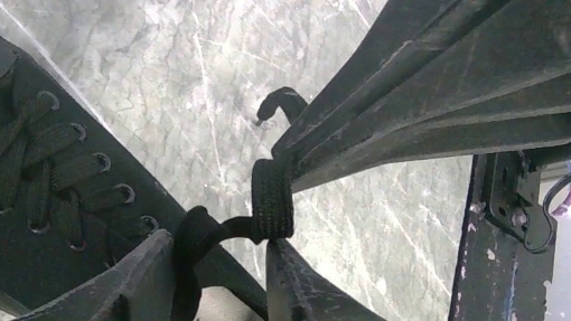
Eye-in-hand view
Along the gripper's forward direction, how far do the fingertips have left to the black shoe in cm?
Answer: 3.5
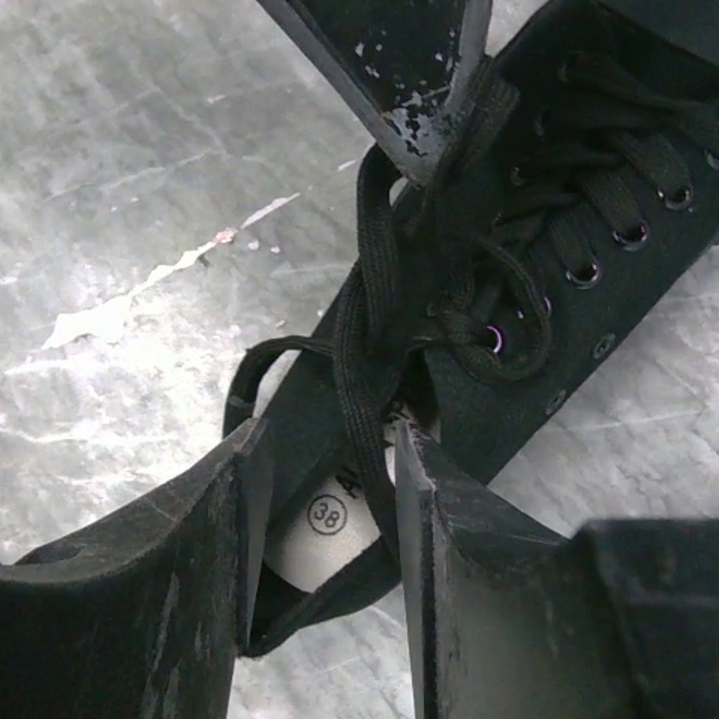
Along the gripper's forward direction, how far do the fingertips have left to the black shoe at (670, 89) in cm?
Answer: 8.5
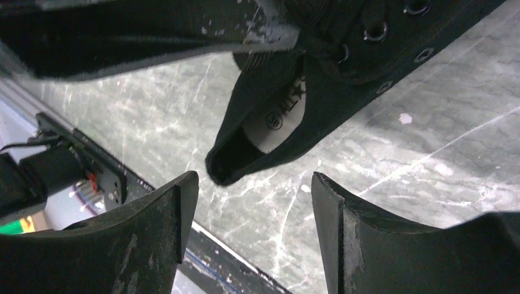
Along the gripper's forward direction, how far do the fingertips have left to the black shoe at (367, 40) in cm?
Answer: 1.9
